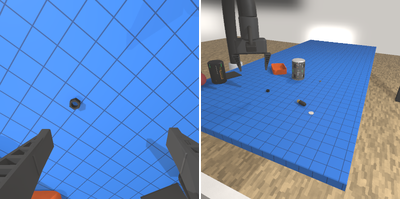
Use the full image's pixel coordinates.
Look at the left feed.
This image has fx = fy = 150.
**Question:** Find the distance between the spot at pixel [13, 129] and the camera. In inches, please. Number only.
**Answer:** 10.8

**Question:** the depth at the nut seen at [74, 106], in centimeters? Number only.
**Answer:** 24.5

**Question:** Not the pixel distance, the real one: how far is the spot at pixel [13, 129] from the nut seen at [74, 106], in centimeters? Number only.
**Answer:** 12.3

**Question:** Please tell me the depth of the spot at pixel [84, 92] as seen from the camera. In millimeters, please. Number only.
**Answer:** 239

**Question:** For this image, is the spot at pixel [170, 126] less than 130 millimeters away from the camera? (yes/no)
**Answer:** No.

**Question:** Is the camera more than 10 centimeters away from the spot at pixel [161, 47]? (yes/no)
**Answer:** Yes.

